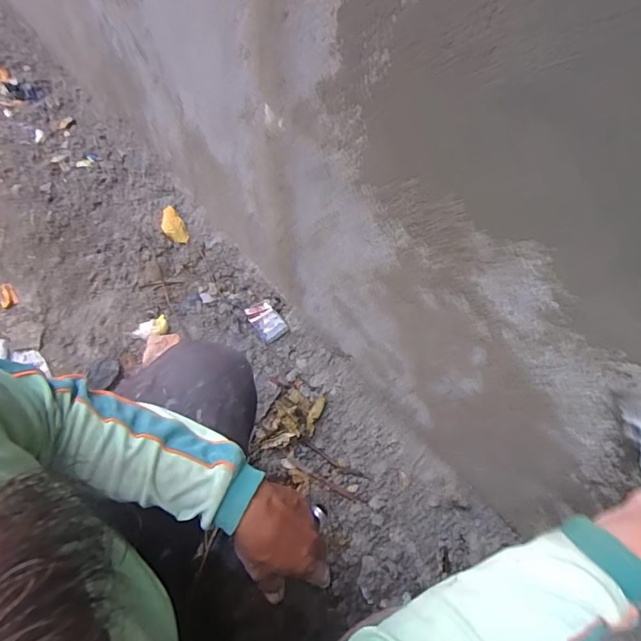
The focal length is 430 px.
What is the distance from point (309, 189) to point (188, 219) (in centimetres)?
58.2

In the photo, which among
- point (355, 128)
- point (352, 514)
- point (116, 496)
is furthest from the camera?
point (352, 514)

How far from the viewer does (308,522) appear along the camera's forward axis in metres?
0.47

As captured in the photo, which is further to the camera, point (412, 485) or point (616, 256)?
point (412, 485)

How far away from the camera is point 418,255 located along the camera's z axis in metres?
0.57

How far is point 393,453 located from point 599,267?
59.7 cm

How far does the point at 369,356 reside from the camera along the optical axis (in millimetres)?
868

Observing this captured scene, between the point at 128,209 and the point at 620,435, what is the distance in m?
1.19

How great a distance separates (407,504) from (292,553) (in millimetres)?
442

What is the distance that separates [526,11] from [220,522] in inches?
19.58

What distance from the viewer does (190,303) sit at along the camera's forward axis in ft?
3.49

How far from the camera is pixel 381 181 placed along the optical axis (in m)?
0.55

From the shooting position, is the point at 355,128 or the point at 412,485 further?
the point at 412,485

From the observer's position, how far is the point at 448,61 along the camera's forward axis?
0.38 meters

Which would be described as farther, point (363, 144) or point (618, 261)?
point (363, 144)

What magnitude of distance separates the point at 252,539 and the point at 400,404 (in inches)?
19.62

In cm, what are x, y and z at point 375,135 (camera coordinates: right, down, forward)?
(6.5, -21.9, 51.3)

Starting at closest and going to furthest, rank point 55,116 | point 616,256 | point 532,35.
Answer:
point 532,35 → point 616,256 → point 55,116

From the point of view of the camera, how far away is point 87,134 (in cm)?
136.4

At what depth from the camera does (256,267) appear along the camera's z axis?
107.1 cm

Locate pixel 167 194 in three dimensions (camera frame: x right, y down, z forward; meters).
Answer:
(-0.423, -0.349, 1.198)

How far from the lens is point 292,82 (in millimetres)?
575

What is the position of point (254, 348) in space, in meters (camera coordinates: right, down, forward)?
(-0.153, 0.066, 1.001)
